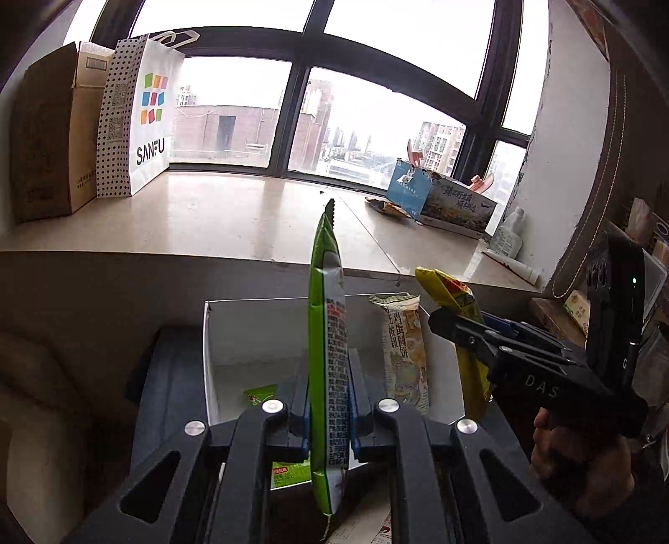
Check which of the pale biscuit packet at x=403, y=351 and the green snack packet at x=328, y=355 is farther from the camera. pale biscuit packet
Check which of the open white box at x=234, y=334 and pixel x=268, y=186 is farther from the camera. pixel x=268, y=186
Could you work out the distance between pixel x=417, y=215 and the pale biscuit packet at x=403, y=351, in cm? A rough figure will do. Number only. 51
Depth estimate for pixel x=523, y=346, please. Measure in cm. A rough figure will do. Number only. 12
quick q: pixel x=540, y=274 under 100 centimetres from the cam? Yes.
